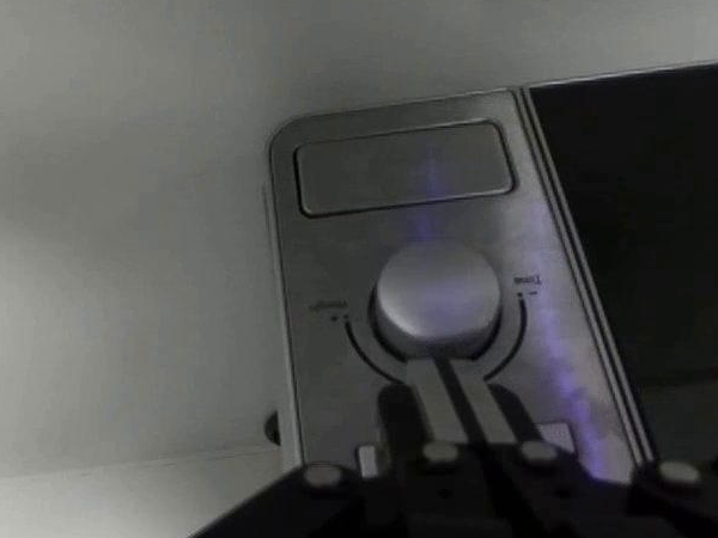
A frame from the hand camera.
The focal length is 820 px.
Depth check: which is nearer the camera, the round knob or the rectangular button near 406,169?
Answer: the round knob
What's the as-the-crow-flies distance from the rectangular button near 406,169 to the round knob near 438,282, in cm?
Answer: about 4.7 cm
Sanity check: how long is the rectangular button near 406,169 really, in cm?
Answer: about 5.9 cm
